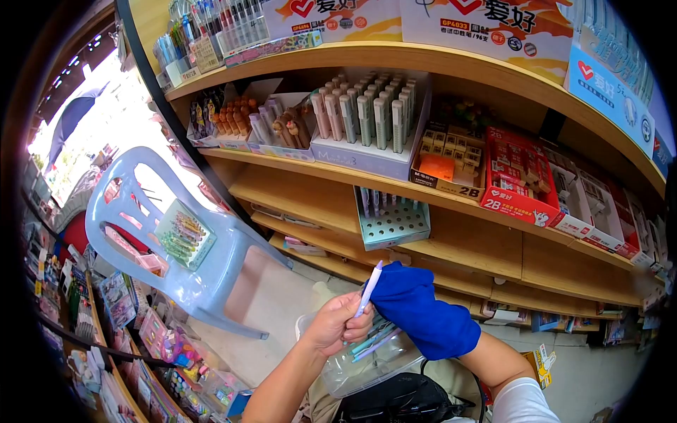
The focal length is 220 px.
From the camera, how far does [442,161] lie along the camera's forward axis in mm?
299

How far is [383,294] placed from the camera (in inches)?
10.32

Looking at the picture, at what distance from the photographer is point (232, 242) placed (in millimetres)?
624

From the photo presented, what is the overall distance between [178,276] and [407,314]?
0.799 m

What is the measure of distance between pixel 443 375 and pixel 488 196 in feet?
1.194

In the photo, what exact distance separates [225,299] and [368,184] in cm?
56.5

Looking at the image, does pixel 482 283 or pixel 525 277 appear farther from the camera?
pixel 482 283

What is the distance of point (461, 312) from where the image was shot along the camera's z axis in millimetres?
256

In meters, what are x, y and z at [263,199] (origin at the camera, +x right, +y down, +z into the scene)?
(-0.270, -0.039, 0.628)

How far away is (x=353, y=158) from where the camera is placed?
31.8 centimetres

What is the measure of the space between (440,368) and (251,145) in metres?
0.600

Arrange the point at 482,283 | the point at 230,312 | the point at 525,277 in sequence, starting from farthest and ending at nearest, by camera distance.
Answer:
the point at 230,312
the point at 482,283
the point at 525,277

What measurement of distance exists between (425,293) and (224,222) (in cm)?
68.9

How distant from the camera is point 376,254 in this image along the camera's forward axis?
671 millimetres

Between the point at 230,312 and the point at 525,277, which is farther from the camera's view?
the point at 230,312

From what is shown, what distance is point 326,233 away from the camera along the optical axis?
0.736 metres

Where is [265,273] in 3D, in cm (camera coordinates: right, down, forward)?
(-44.4, 31.5, 102.5)

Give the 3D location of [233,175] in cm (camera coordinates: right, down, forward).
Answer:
(-41.7, -13.0, 67.6)

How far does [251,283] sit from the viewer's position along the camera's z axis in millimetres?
1016

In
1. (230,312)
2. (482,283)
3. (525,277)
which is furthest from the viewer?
(230,312)

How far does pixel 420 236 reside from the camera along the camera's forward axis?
454 mm

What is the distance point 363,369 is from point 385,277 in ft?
0.888
